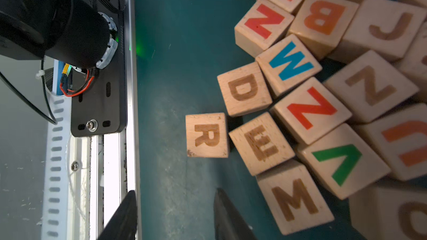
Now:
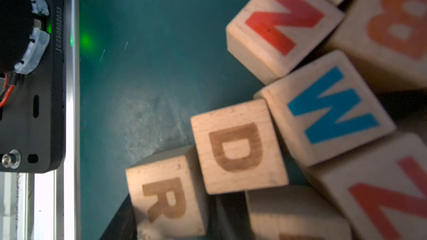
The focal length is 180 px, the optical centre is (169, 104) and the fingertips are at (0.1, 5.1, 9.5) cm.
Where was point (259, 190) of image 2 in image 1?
[255, 111]
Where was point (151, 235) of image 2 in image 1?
[194, 153]
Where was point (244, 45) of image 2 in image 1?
[244, 36]
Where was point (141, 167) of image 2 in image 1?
[195, 115]
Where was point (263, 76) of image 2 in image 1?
[255, 52]
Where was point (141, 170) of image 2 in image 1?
[195, 116]
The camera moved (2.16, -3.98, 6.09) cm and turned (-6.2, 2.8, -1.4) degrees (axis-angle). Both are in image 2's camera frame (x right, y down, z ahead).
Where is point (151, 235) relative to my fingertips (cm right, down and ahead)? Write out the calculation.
Same point in image 1: (194, 153)
Lens distortion: small
With the camera's turn undone = (194, 153) rotated by (6.2, -2.8, 1.4) degrees = (184, 133)
Parallax in y = 133 - 235 = -102 px
Pixels from centre = 133 - 104 = 29 px
Depth = (focal length * move down - pixels from centre * move ahead) / parallax = (180 * (-3.98) - 29 * 6.09) / (-102) = (-716.4 - 176.61) / (-102) = -893.01 / (-102) = 8.8 cm
Right of the camera ~ -0.9 cm
Down from the camera ~ 5.9 cm
Offset = (right, down, depth) - fingertips = (-0.9, 5.9, 8.8) - (0.1, 5.1, 9.5) = (-1.0, 0.8, -0.7) cm
Between the fingers? yes
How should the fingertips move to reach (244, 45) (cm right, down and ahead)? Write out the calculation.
Same point in image 1: (244, 36)
Lens distortion: small, but non-square pixels can throw off triangulation
Depth ~ 7.7 cm
Right of the camera ~ 3.2 cm
Down from the camera ~ -2.3 cm
Offset = (right, down, depth) - fingertips = (3.2, -2.3, 7.7) - (0.1, 5.1, 9.5) = (3.1, -7.4, -1.8) cm
Between the fingers? no
